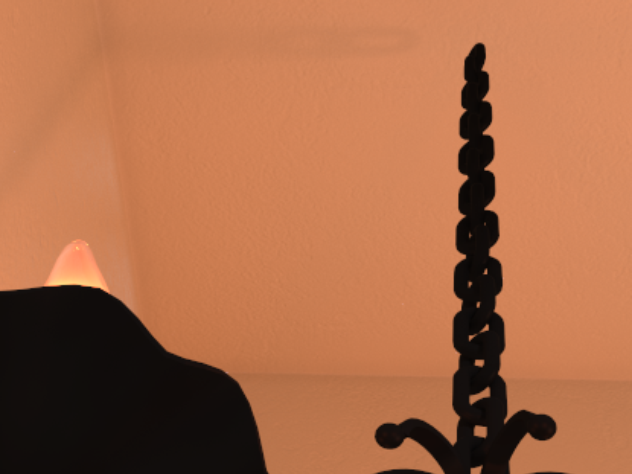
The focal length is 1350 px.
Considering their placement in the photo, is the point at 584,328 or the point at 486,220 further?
the point at 584,328

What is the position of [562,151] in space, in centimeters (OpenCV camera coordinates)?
(25, -9, 136)

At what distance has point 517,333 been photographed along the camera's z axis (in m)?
1.48

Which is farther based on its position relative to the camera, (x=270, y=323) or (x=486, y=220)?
(x=270, y=323)

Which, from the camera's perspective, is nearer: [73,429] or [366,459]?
[73,429]

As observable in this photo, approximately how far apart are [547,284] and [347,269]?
0.22 meters

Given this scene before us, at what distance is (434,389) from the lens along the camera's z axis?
1.50 metres

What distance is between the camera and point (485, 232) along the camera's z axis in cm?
91

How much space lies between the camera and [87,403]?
0.38 m

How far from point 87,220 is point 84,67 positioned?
14 cm

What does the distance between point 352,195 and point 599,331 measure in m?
0.31

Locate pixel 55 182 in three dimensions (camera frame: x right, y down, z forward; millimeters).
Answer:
(-220, -44, 1199)

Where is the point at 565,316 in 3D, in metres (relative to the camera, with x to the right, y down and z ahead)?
(0.27, 0.09, 1.46)

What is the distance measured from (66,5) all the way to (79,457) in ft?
3.00

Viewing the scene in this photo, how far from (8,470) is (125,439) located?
33 mm

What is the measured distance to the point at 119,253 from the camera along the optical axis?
1.42 meters

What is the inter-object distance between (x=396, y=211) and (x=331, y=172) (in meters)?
0.08

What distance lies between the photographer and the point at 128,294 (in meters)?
1.46

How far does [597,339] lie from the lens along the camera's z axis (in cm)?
148

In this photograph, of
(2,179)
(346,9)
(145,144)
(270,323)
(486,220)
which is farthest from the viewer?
(270,323)

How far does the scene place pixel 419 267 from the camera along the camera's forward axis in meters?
1.45

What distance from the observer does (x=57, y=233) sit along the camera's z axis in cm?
120

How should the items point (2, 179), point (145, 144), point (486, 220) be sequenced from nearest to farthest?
point (486, 220) < point (2, 179) < point (145, 144)
